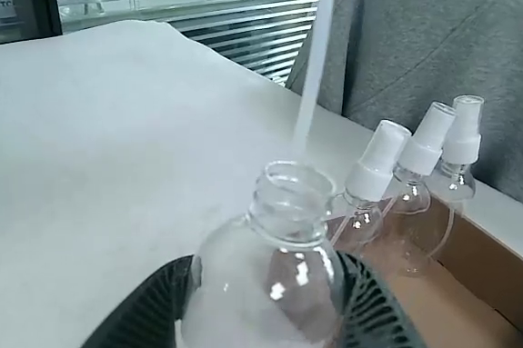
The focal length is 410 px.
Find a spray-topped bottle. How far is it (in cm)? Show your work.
Location: (450, 182)
Opposite edges: (444, 203), (481, 97)
Size in the image = sqrt((481 - 444)^2 + (203 - 97)^2) = 112 px
True size: about 8.2 cm
Depth = focal length * true size / size in the image = 410 * 8.2 / 112 = 30.0 cm
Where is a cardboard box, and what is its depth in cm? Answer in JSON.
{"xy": [478, 304], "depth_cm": 33.1}
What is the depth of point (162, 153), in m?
0.450
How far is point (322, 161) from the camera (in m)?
0.485
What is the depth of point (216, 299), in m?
0.116
